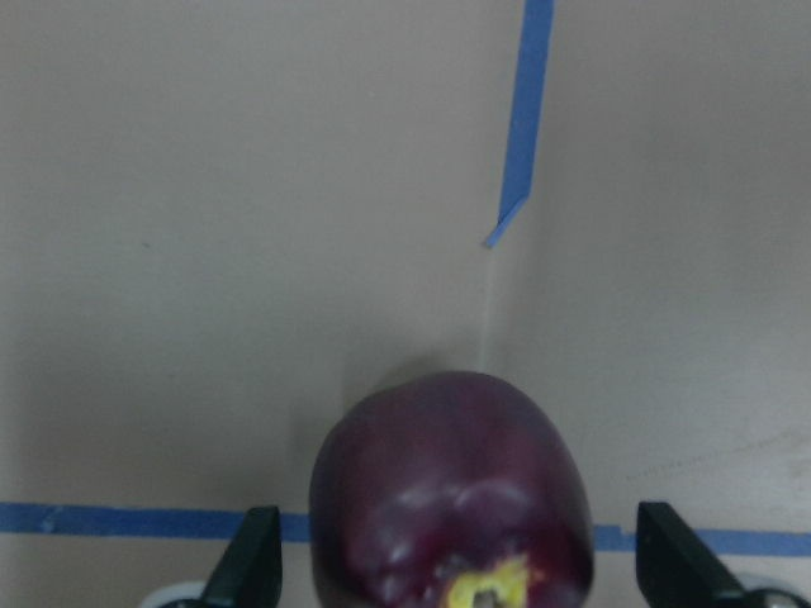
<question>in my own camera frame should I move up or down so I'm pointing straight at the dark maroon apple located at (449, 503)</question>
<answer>up</answer>
